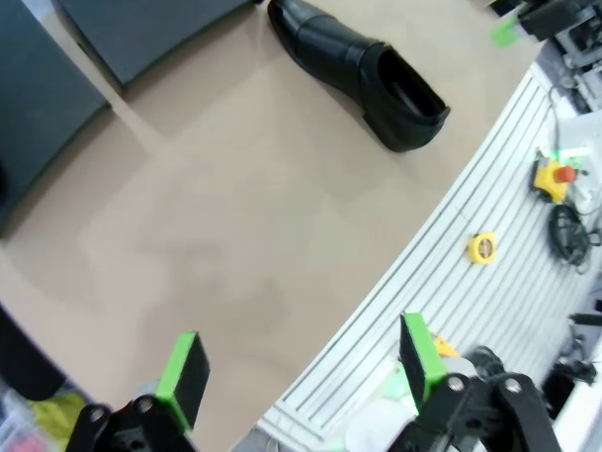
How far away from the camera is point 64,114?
304 millimetres

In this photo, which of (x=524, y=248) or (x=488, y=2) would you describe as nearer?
(x=488, y=2)

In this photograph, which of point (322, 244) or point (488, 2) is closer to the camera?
point (322, 244)

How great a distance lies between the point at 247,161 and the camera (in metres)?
0.418

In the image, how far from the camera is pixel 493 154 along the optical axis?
26.85 inches

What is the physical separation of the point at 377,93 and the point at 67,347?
1.536 feet

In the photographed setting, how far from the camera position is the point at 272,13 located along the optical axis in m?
0.415

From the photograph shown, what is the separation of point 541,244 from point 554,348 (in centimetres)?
27.6

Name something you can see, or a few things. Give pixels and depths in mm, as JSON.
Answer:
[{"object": "shoe", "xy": [360, 72], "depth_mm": 377}]

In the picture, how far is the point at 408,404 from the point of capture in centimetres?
55.7

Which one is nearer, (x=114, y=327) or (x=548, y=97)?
(x=114, y=327)

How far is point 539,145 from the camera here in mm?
722

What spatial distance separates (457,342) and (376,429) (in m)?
0.244

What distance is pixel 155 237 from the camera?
0.387 metres

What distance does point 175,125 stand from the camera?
1.310ft

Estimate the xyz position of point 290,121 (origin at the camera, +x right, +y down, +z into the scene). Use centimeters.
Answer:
(-1.3, -13.0, 43.4)

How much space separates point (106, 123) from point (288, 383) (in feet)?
1.270

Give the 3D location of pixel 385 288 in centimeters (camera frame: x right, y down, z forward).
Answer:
(14.5, 10.7, 60.3)
